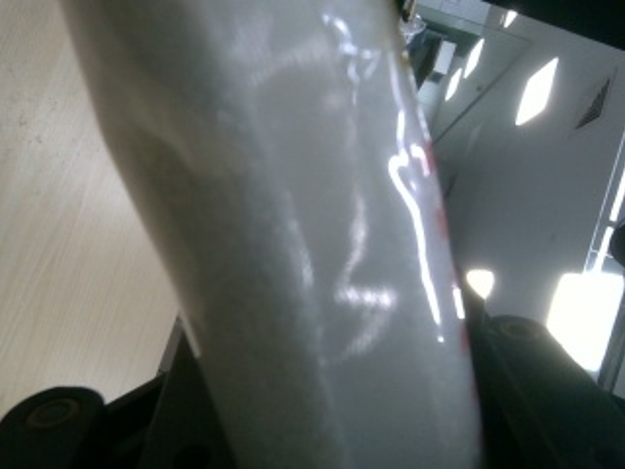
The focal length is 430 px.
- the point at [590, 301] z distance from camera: 2.72 meters
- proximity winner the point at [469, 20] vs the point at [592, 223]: The point at [592, 223]
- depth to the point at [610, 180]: 2.67 meters
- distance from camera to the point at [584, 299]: 2.74 meters
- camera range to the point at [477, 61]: 3.46 meters
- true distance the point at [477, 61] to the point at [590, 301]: 2.02 meters
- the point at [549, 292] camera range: 2.90 meters
